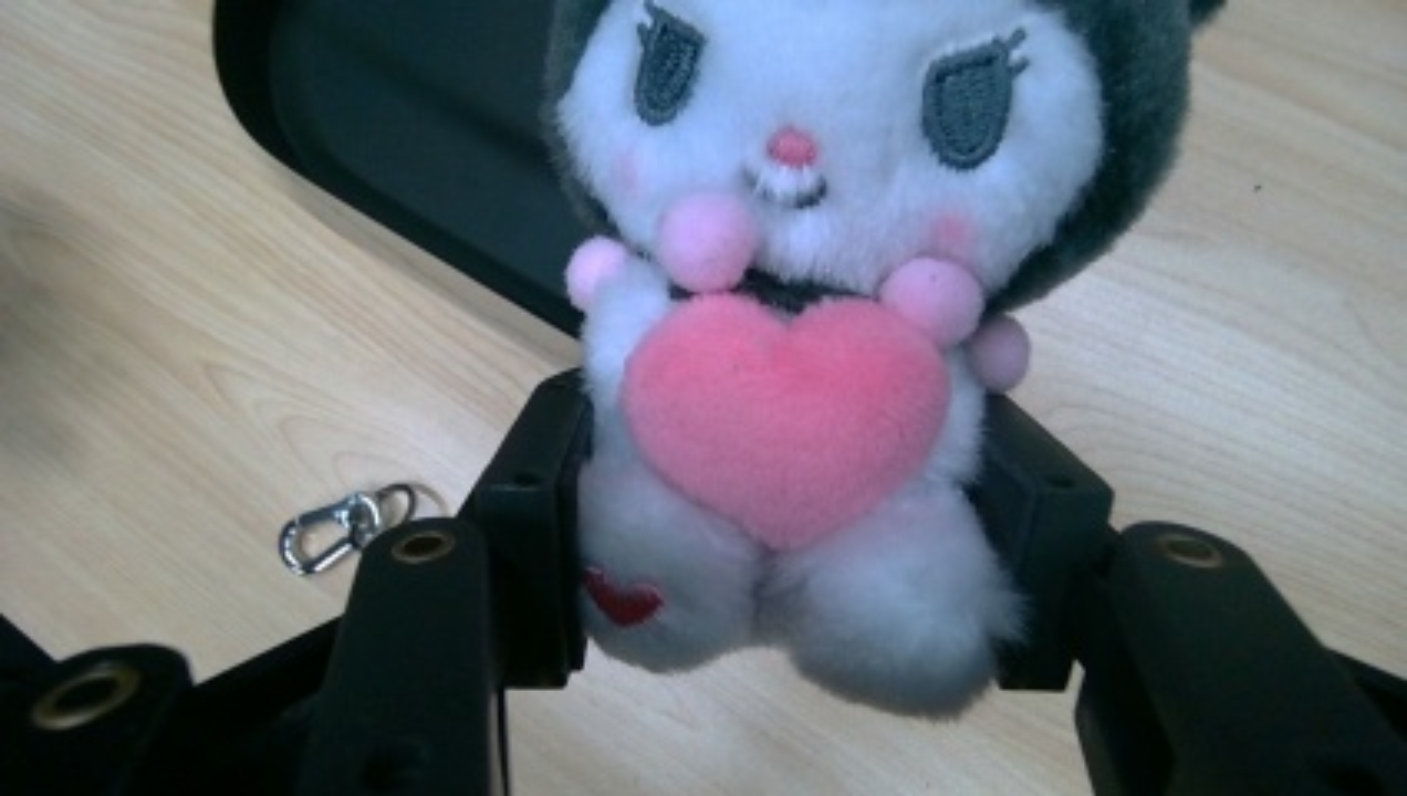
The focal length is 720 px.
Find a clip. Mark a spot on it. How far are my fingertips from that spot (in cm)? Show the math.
Where the fingertips would meet: pixel (759, 439), depth ≈ 11.2 cm
Clip: pixel (360, 512), depth ≈ 27.6 cm
Forward = object depth − fingertip depth = 27.6 − 11.2 = 16.4 cm
Right of the fingertips ≈ -14.0 cm
Down from the fingertips ≈ 3.8 cm
Distance = √(forward² + right² + down²) = √(16.4² + (-14.0)² + 3.8²) = 21.9 cm
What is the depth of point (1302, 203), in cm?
23.5
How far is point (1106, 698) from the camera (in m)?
0.065
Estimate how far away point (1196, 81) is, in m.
0.245
